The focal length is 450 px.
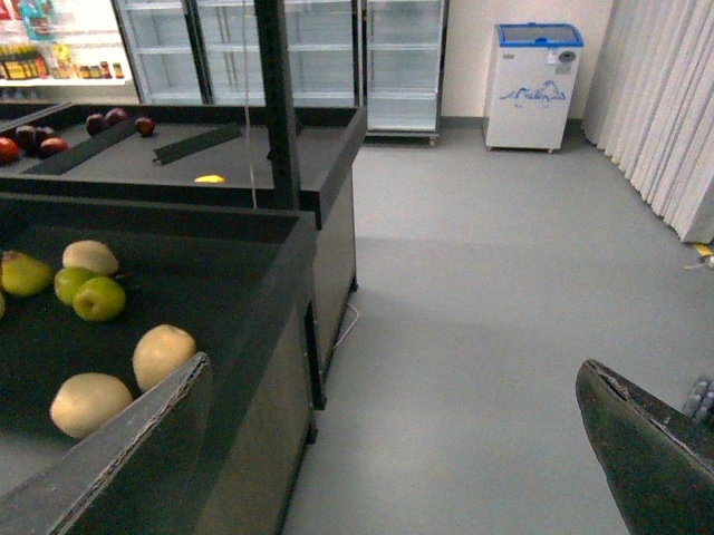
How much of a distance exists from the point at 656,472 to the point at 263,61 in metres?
0.911

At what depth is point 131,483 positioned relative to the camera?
0.070 m

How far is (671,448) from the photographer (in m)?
0.073

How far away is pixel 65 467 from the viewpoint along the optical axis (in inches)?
2.60

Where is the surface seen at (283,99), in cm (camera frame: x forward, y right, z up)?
(86.1, -14.3, 33.7)

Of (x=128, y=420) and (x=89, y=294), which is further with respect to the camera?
(x=89, y=294)

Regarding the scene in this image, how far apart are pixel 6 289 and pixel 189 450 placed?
0.929 meters

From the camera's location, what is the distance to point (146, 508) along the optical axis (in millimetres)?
75

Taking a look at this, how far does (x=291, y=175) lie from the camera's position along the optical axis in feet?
3.008

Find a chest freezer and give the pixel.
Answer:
(539, 84)

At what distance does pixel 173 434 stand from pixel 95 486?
0.74 inches

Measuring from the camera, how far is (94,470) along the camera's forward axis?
0.065 m

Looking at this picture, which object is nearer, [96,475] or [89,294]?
[96,475]

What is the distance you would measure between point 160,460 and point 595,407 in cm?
8.6

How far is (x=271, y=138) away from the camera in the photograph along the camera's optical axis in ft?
2.931

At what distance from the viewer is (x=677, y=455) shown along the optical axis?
2.82 inches

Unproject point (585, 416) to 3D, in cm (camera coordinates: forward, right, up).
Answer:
(9.7, 5.0, -3.2)
